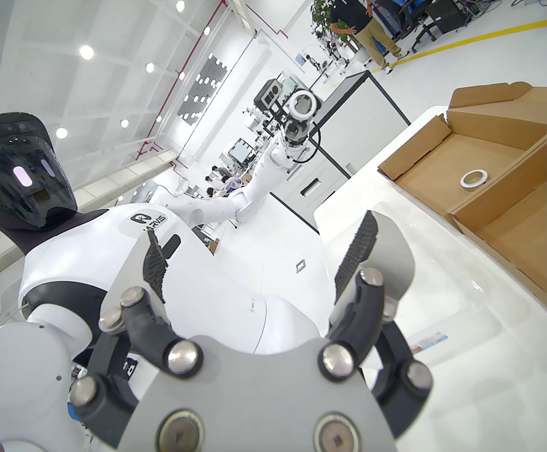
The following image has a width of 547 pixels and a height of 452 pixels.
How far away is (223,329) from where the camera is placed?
1.328 feet

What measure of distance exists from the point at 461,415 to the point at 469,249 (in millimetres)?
255

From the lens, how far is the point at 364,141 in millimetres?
984

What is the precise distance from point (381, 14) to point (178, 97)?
492.5 centimetres

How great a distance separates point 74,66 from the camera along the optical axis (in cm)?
312.1

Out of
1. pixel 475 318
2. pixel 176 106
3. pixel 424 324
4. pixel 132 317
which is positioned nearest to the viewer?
pixel 132 317

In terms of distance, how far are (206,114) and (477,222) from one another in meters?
6.324

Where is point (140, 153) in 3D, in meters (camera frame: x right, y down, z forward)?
(-3.383, -1.907, 5.767)

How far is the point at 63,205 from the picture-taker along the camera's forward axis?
15.89 inches

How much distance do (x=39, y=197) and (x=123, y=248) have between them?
0.199 m

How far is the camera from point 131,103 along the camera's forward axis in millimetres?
4598

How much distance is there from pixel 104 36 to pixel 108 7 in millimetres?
448

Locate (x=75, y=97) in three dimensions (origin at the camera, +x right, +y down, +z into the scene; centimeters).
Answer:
(-329.1, -221.6, 349.6)

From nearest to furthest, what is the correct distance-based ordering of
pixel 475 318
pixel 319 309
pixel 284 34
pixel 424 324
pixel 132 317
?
pixel 132 317 < pixel 475 318 < pixel 424 324 < pixel 319 309 < pixel 284 34

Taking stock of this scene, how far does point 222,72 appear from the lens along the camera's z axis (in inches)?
208.82

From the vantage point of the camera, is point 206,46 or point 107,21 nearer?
point 107,21

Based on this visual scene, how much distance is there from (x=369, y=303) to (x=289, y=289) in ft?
6.660

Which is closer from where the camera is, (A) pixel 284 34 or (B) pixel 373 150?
(B) pixel 373 150

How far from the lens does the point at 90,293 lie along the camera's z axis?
1.002 feet

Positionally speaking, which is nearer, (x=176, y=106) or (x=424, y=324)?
(x=424, y=324)

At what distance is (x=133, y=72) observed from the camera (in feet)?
13.352

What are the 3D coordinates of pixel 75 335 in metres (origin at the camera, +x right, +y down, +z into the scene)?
(-0.268, 0.167, 0.290)

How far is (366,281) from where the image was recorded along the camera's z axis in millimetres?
70
